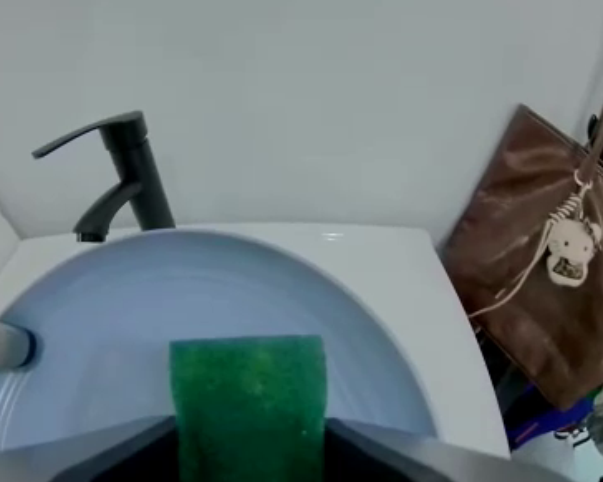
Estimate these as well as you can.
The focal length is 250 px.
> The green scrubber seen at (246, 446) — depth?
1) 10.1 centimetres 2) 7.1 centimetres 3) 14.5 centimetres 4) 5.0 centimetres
2) 7.1 centimetres
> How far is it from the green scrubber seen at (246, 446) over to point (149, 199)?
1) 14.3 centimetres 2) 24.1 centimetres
2) 24.1 centimetres
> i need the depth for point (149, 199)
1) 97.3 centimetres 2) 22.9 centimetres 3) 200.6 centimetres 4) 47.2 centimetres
2) 22.9 centimetres
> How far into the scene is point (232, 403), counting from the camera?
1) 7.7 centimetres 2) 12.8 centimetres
1) 7.7 centimetres
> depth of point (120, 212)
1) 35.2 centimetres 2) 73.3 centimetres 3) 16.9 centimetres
1) 35.2 centimetres
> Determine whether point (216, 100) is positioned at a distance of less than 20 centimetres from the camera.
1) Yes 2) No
2) No
